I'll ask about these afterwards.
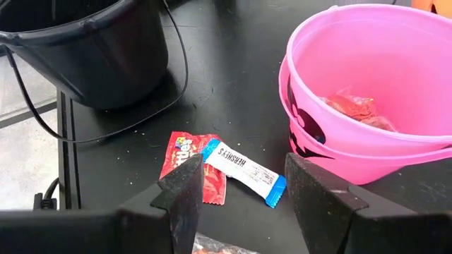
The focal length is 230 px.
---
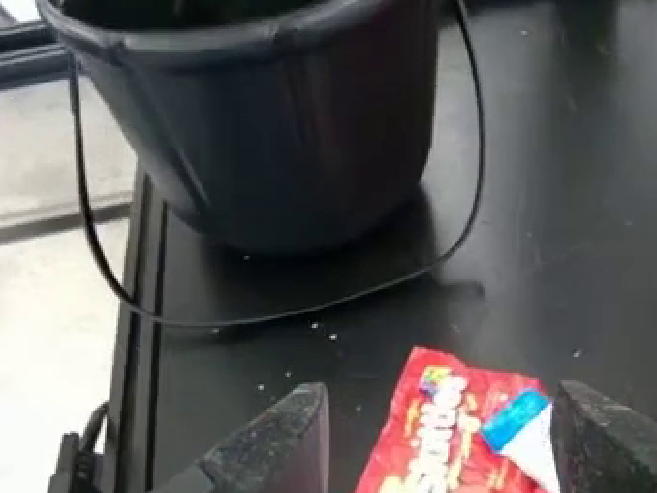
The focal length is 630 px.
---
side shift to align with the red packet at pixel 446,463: 0.013 metres to the right
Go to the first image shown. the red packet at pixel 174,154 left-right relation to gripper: left
